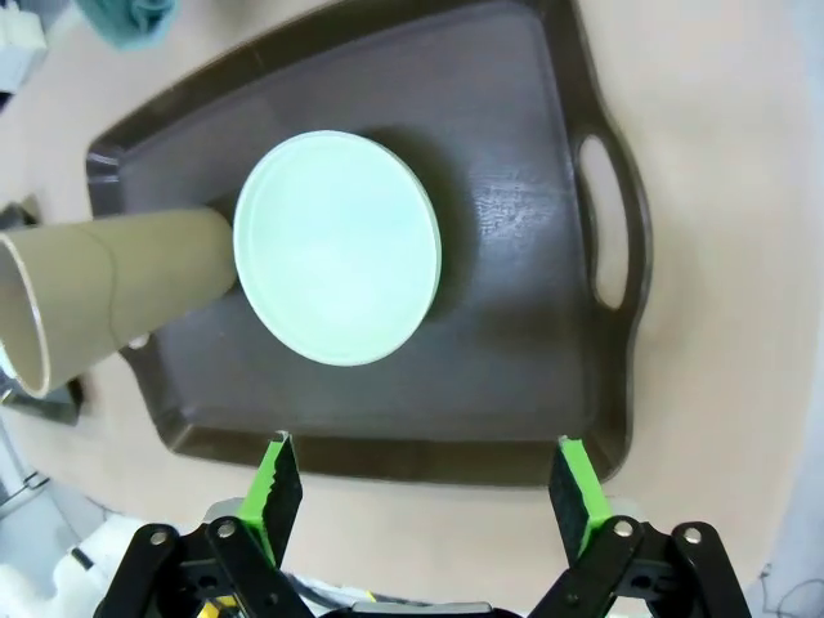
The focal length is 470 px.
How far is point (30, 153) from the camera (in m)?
0.39
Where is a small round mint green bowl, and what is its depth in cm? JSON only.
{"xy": [339, 238], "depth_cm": 26.6}
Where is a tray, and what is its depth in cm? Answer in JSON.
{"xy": [477, 89], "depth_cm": 22.5}
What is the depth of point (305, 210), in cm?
25.3
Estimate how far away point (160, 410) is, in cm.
38.4
